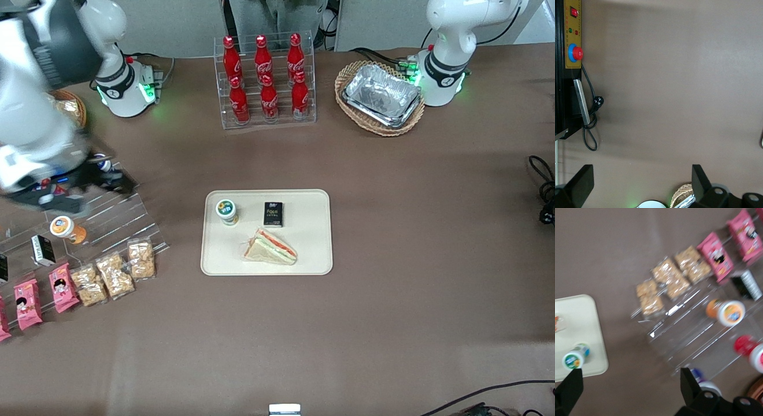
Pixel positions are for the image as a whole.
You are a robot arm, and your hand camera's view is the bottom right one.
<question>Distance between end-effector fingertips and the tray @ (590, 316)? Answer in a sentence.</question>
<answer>The distance separating the tray @ (590, 316) from the fingertips is 16.1 in.</answer>
